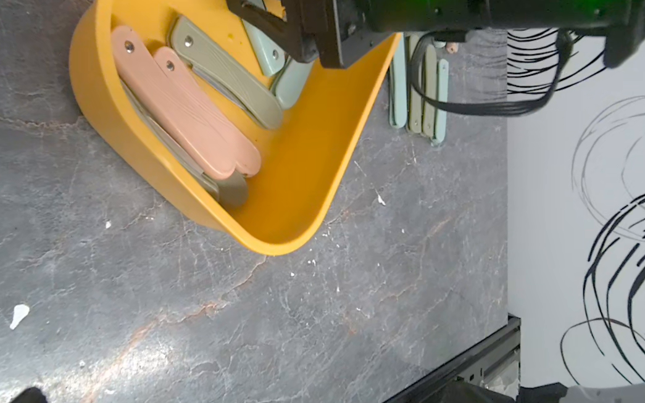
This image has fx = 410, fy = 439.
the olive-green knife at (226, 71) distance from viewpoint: 25 cm
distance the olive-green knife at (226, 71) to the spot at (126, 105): 12 cm
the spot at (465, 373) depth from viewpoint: 59 cm
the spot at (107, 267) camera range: 21 cm
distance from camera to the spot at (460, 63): 58 cm
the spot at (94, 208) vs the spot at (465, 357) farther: the spot at (465, 357)
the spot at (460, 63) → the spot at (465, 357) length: 36 cm
